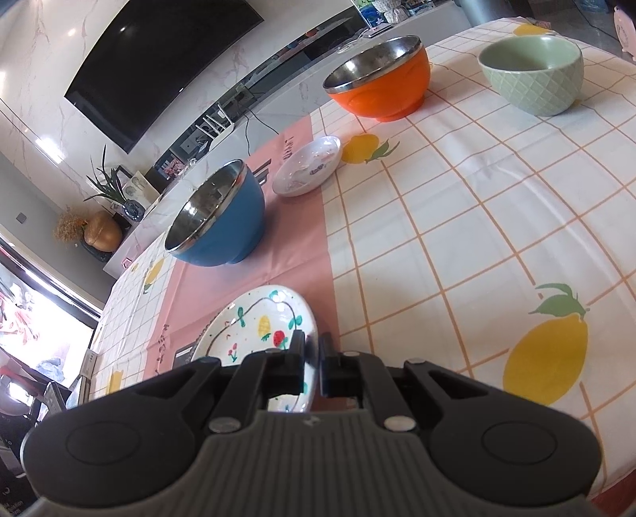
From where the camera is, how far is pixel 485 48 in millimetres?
173

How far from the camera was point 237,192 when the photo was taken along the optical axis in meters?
0.259

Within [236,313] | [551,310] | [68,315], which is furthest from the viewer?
[68,315]

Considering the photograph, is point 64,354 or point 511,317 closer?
point 511,317

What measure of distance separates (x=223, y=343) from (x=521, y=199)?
0.227 meters

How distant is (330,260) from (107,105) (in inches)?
74.91

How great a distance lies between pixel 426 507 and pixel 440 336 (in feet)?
0.390

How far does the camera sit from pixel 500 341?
0.119 metres

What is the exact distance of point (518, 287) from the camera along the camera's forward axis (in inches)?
4.95

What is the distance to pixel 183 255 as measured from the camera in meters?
0.270

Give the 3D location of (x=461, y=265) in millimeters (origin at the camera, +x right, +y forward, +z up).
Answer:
(84, 155, 1)

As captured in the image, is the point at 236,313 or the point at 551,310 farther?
the point at 236,313

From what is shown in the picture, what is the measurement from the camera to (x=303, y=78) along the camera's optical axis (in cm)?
126.0

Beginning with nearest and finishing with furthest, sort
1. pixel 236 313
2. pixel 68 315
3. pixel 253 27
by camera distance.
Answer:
pixel 236 313 → pixel 253 27 → pixel 68 315

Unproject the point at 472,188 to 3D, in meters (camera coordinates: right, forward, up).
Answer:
(0.108, 0.178, 0.054)

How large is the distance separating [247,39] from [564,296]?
172.6 cm

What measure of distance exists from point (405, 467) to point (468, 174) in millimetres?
201

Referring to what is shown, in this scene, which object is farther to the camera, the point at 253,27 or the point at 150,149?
the point at 150,149

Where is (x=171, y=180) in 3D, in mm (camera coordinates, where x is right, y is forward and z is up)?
(-979, 1846, 605)

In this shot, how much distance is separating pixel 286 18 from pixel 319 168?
4.785 ft

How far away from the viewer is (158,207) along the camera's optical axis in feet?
5.625

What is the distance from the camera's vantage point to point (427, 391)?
67 millimetres

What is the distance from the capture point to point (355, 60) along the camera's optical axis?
0.300 metres
